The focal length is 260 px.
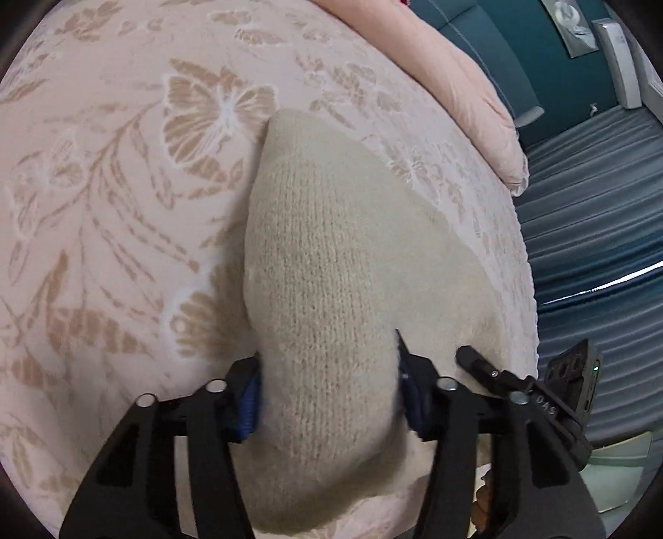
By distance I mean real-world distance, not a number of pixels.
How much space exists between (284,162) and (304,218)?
48mm

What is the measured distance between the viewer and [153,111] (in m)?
0.124

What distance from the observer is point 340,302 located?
0.329ft

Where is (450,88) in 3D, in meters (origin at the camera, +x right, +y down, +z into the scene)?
(0.424, -0.644, 0.659)

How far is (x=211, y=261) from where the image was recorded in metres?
0.137

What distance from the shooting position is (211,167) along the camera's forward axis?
0.491 feet

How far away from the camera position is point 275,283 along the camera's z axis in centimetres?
10.6

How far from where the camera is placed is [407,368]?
0.092m

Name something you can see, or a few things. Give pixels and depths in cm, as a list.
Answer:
- cream knitted garment (331,265): 10.8 cm
- bed cover (124,207): 10.6 cm
- pink pillow (468,83): 73.2 cm
- butterfly (216,120): 15.9 cm

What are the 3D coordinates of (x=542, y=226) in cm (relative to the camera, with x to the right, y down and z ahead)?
(155.5, -32.5, 137.7)

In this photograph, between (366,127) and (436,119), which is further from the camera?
(436,119)

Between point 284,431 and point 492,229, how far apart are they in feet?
2.444

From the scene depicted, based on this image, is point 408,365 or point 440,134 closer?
point 408,365

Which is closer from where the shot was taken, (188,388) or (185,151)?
(188,388)

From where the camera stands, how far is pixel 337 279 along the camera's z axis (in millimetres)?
105

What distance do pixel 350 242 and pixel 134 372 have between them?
0.126 meters

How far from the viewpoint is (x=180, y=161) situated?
0.443ft

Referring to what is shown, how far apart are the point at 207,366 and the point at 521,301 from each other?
3.183 ft
